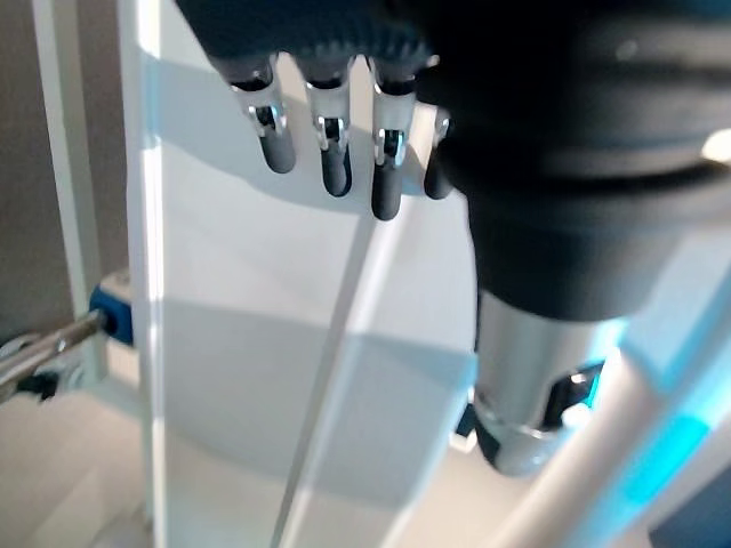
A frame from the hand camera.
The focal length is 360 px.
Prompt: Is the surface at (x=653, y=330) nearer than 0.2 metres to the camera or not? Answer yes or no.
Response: yes

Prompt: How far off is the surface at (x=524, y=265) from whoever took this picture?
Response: 6.1 centimetres

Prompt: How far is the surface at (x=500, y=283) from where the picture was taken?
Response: 6.7 centimetres

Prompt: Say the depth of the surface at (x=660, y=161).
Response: 4.9 centimetres

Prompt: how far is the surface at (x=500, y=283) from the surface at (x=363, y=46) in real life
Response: 5.0 centimetres

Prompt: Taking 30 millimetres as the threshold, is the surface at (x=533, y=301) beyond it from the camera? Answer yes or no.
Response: yes

